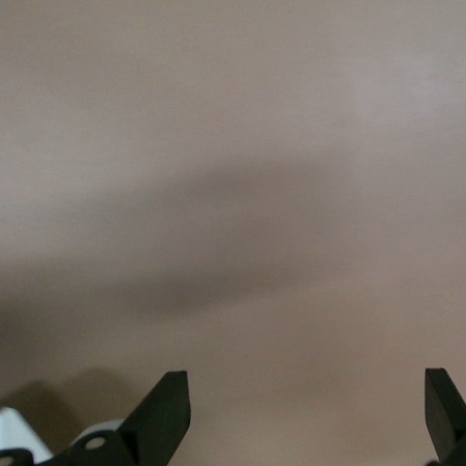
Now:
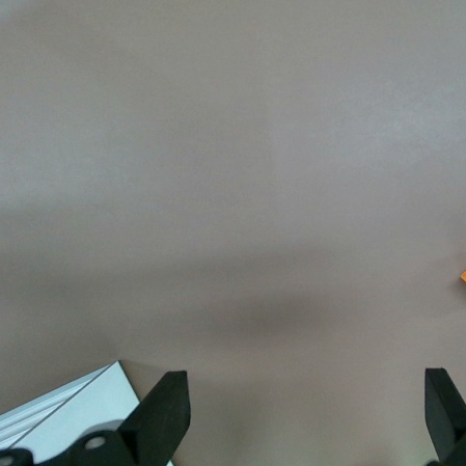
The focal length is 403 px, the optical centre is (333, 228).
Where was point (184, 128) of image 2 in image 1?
[223, 171]
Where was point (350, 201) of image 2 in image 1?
out of view
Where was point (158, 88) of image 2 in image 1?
[176, 113]
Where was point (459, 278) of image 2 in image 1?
out of view
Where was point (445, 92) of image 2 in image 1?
out of view
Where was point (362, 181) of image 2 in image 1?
out of view
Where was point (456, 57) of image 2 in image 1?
out of view
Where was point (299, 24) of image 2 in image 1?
out of view
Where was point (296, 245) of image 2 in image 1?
[399, 320]
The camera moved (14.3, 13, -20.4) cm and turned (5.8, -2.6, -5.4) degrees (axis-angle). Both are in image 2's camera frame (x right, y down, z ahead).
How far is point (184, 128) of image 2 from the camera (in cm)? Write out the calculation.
Match in image 1: (223, 171)
Lens distortion: small
With the camera's turn undone = (223, 171) rotated by (-5.8, 2.6, 5.4) degrees = (247, 204)
Parallax in y = 204 - 128 = 76 px
Pixels from centre = 204 - 228 = -24 px
Depth = (focal length * move down - pixels from centre * move ahead) / parallax = (403 * 13 - (-24) * (-20.4)) / 76 = (5239 - 489.6) / 76 = 4749.4 / 76 = 62.5 cm
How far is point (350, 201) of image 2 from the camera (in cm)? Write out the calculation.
Match in image 1: out of view, so can't triangulate
Depth ≈ 63.2 cm
